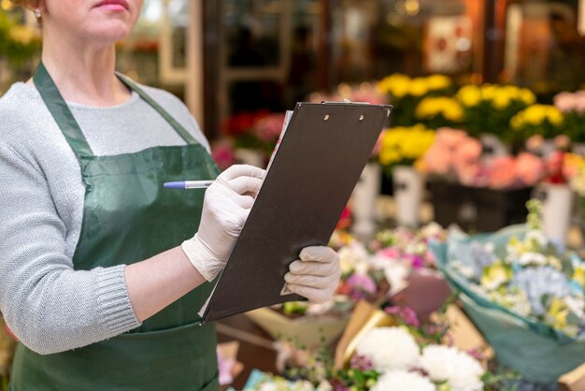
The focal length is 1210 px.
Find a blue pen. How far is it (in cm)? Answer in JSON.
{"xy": [188, 184], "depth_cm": 151.5}
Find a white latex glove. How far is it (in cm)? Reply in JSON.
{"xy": [222, 218], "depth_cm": 147.1}
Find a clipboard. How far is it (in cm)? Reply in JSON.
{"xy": [296, 201], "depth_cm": 151.8}
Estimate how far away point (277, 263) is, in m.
1.567
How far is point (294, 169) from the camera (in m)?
1.476
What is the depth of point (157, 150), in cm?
176.6
